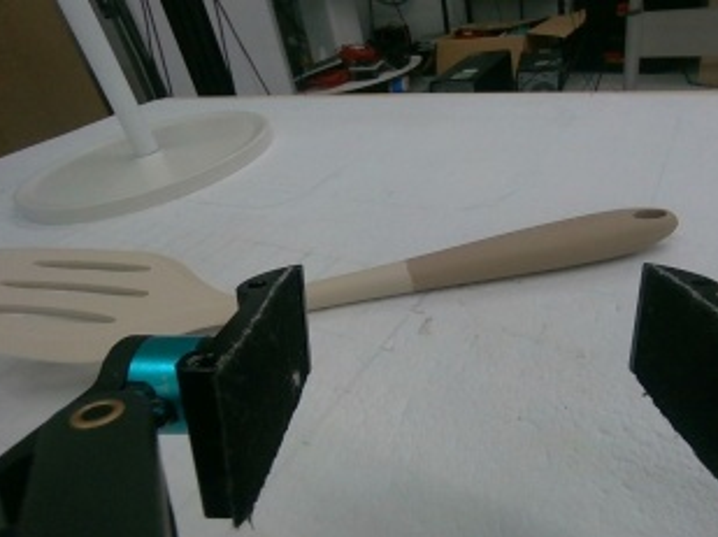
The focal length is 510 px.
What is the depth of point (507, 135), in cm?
35.9
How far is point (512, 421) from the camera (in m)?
0.158
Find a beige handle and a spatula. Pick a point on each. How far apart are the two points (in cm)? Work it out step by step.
Beige handle: pixel (586, 238), depth: about 21.0 cm
Spatula: pixel (40, 305), depth: about 19.9 cm
Gap across the image: about 22.1 cm
Depth gap = 21.0 - 19.9 = 1.1 cm
Distance = sqrt(gap across the image^2 + depth gap^2) = sqrt(22.1^2 + 1.1^2) = 22.1 cm
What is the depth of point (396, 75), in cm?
284.8
